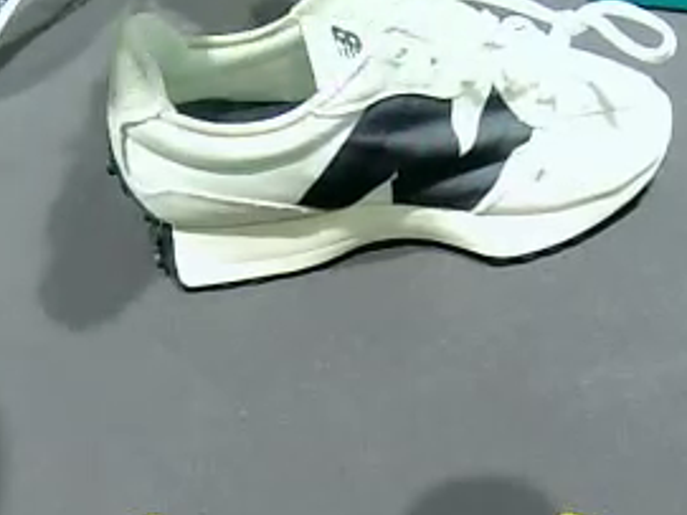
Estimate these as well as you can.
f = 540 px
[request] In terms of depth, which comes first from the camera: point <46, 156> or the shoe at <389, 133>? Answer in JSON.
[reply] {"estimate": "shoe at <389, 133>"}
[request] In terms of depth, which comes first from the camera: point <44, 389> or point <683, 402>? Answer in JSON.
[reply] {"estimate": "point <683, 402>"}
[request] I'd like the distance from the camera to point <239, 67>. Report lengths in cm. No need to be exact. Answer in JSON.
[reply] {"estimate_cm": 23}
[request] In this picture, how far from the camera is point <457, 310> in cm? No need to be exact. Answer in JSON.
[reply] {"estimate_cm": 25}
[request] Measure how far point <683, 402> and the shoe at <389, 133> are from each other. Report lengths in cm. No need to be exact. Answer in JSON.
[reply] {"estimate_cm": 18}
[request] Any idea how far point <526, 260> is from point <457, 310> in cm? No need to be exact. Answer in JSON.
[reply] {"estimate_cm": 5}
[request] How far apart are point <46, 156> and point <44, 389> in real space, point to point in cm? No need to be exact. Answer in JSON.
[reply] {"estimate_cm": 19}
